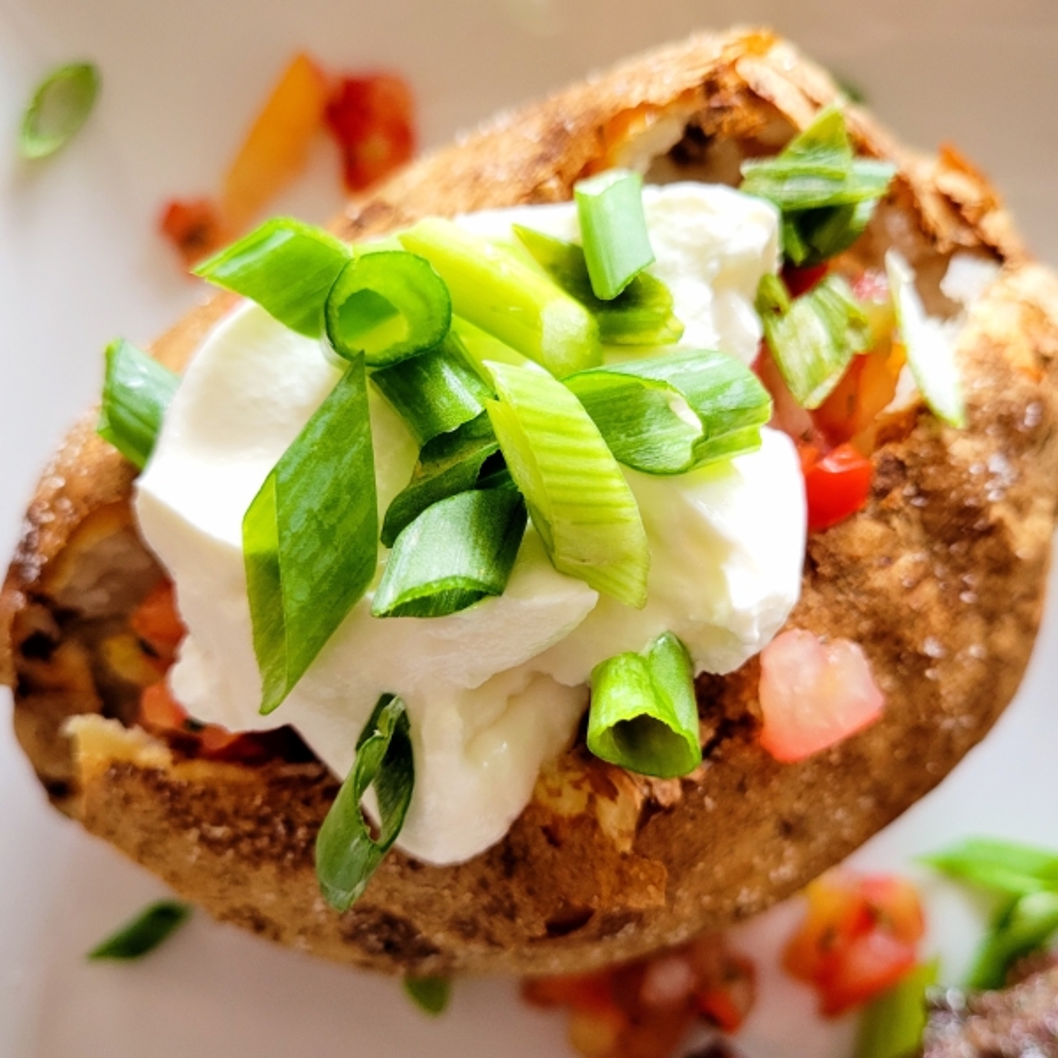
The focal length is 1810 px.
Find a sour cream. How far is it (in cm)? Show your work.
Pixel: (543, 612)
Edges: (173, 670), (787, 443)
Apparent size = √((787 - 173)² + (670 - 443)²) = 655 px
True size ≈ 5.6 cm
Depth = focal length × true size / apparent size = 1810 × 5.6 / 655 = 15.5 cm
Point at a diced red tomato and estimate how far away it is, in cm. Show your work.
Pixel: (856, 938)
Edges: (817, 990), (900, 879)
Apparent size = √((900 - 817)² + (990 - 879)²) = 139 px
True size ≈ 1.6 cm
Depth = focal length × true size / apparent size = 1810 × 1.6 / 139 = 20.8 cm
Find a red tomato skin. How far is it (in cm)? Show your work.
Pixel: (371, 126)
Edges: (369, 186), (372, 74)
Apparent size = √((372 - 369)² + (186 - 74)²) = 112 px
True size ≈ 1.4 cm
Depth = focal length × true size / apparent size = 1810 × 1.4 / 112 = 22.6 cm
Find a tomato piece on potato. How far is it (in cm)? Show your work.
Pixel: (813, 693)
Edges: (769, 752), (852, 642)
Apparent size = √((852 - 769)² + (752 - 642)²) = 138 px
True size ≈ 1.3 cm
Depth = focal length × true size / apparent size = 1810 × 1.3 / 138 = 17.1 cm
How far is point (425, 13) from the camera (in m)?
0.23
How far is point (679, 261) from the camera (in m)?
0.16
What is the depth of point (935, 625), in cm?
17.2
